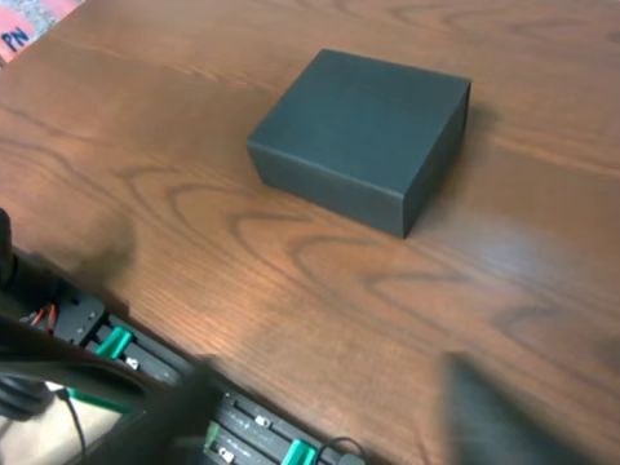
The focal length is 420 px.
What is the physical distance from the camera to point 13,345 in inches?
8.51

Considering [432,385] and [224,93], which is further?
[224,93]

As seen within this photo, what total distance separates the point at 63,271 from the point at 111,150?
0.209 metres

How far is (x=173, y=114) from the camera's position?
67.4 cm

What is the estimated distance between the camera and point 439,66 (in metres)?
0.606

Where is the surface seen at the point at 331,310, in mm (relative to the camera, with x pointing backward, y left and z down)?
(-444, -23, 83)

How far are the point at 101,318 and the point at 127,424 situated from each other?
45.6cm

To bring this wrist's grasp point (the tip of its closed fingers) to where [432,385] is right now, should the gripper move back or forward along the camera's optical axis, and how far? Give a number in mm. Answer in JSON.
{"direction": "forward", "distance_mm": 290}

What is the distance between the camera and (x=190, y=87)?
0.703m

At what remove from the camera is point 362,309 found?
17.25 inches

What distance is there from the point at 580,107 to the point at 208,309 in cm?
52.0

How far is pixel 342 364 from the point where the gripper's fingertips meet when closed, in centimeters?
33.3

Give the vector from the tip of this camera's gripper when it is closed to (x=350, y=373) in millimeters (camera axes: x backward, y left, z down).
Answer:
(-312, -37, 103)

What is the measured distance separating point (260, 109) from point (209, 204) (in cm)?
17.9

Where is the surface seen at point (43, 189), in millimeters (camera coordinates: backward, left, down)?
(-645, 403, -66)

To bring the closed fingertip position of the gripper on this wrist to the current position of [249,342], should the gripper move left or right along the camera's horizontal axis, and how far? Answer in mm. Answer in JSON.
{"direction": "left", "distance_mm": 66}

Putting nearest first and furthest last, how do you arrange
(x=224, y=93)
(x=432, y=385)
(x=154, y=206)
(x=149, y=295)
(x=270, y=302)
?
(x=432, y=385)
(x=270, y=302)
(x=149, y=295)
(x=154, y=206)
(x=224, y=93)

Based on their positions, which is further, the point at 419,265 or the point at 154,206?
the point at 154,206

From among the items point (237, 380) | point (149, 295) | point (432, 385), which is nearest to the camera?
point (432, 385)

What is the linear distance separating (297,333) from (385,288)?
0.104 metres

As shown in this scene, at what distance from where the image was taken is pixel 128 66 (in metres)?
0.778

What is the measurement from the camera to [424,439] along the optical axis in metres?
0.363

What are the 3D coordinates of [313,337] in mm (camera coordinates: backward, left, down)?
(-434, -4, 109)

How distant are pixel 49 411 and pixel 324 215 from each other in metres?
0.368

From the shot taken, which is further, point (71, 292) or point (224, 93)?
point (224, 93)

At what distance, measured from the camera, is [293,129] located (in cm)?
48.1

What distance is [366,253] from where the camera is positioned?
47.1 cm
